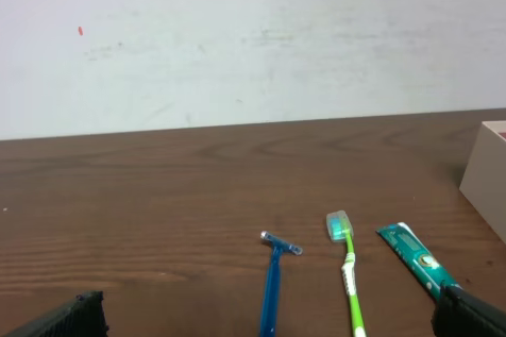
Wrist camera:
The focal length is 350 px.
Measured from the fingertips, the toothbrush @ x=339, y=226 is 27.6 centimeters away.
Measured from the fingertips, the teal toothpaste tube is 25.3 centimeters away.
Measured from the fingertips, the blue razor @ x=283, y=247 is 25.6 centimeters away.
